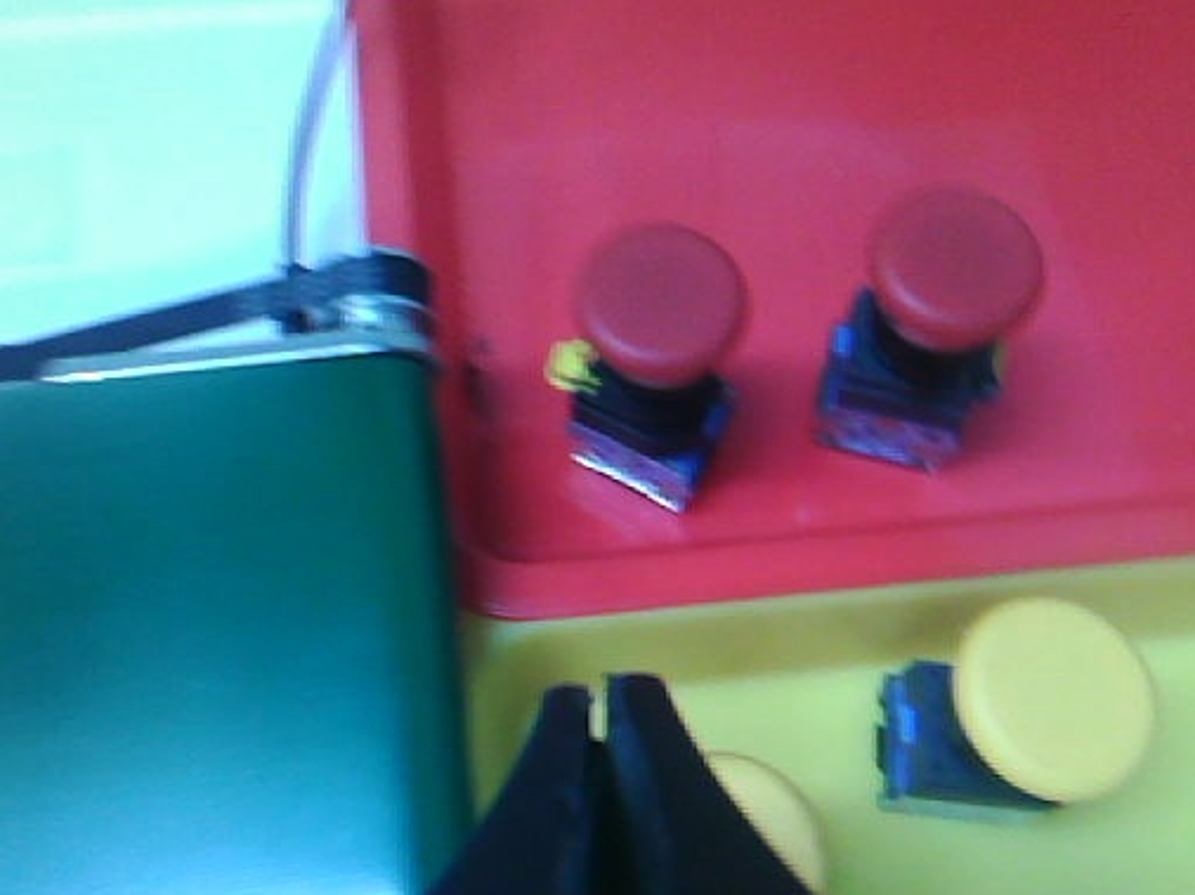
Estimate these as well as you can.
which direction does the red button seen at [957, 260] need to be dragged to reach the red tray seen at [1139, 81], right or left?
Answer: right
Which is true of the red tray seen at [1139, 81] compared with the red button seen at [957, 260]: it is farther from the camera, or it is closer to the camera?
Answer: farther
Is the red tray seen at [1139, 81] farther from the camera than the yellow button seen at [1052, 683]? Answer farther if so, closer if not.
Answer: farther
